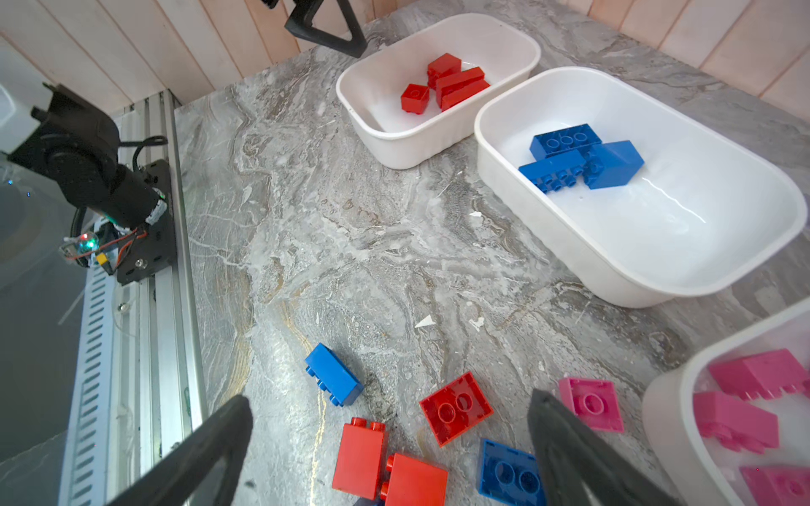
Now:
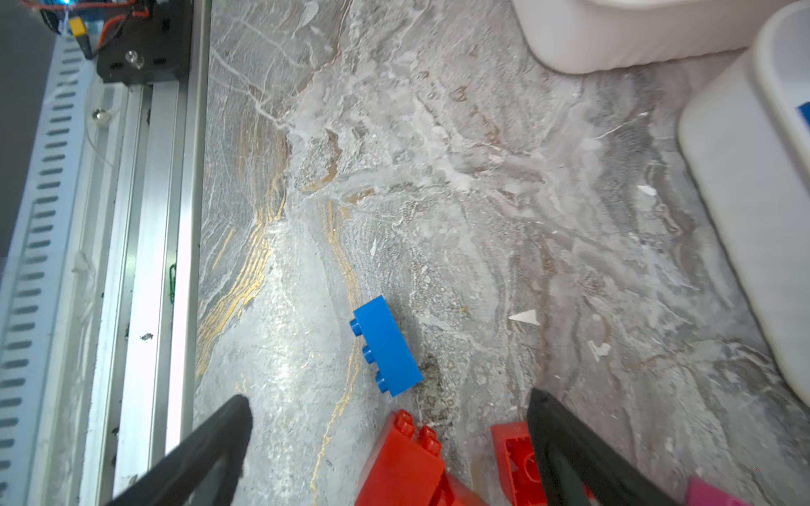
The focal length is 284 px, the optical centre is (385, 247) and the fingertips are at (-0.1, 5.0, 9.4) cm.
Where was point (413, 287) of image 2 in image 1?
[349, 333]
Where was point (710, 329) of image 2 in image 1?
[541, 281]
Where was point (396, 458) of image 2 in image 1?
[351, 446]
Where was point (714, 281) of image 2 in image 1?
[533, 251]
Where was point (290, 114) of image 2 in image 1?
[246, 257]
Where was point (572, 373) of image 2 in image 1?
[465, 346]
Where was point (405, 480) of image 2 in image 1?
[360, 458]
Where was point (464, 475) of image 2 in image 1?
[414, 448]
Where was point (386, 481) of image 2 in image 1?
[348, 461]
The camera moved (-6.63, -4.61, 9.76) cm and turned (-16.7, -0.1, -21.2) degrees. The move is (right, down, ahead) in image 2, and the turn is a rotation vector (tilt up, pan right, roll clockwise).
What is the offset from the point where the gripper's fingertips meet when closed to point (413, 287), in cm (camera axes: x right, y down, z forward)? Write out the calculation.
Same point in image 1: (349, 333)
Lens distortion: small
Without the rotation = (349, 333) rotated by (16.7, 0.1, 21.2) degrees = (338, 232)
Shift in x = 338 - 413 = -75 px
Pixels from centre = 338 - 385 = -47 px
Depth = (focal length · move right - pixels from centre · move ahead) / shift = (284 · (-6.63) - (-47) · 9.76) / (-75) = (-1882.92 - (-458.72)) / (-75) = -1424.2 / (-75) = 19.0 cm
Right of the camera ≈ 1.9 cm
Down from the camera ≈ 2.5 cm
Offset = (right, down, depth) - fingertips = (1.9, 2.5, 19.0) - (-0.1, 5.0, 9.4) = (2.0, -2.5, 9.6) cm
Between the fingers? no
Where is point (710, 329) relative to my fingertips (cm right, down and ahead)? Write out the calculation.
Same point in image 1: (541, 281)
Lens distortion: small
Without the rotation = (541, 281) rotated by (16.7, 0.1, 21.2) degrees = (531, 253)
Shift in x = 531 - 710 = -179 px
Pixels from centre = 531 - 385 = 146 px
Depth = (focal length · move right - pixels from centre · move ahead) / shift = (284 · (-6.63) - 146 · 9.76) / (-179) = (-1882.92 - 1424.96) / (-179) = -3307.88 / (-179) = 18.5 cm
Right of the camera ≈ 21.3 cm
Down from the camera ≈ 5.0 cm
Offset = (right, down, depth) - fingertips = (21.3, 5.0, 18.5) - (-0.1, 5.0, 9.4) = (21.4, 0.0, 9.1) cm
Between the fingers? no
